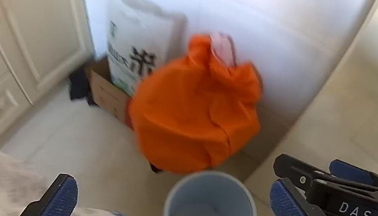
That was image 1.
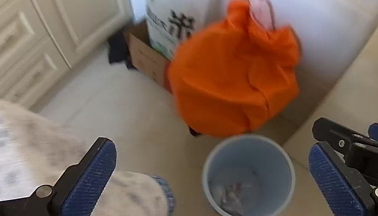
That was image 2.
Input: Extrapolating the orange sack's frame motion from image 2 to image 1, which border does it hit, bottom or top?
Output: bottom
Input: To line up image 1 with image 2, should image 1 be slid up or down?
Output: up
